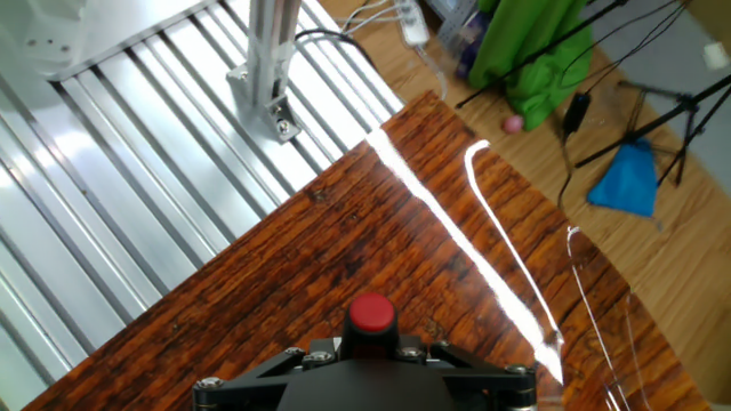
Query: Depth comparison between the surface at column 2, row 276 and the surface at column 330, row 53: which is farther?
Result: surface at column 330, row 53
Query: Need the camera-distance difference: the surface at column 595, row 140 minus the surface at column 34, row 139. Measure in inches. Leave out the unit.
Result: 51.1
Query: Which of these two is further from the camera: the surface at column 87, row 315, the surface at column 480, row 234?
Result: surface at column 480, row 234
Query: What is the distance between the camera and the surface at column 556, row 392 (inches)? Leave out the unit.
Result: 22.5
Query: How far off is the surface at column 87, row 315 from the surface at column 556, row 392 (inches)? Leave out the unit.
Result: 19.1
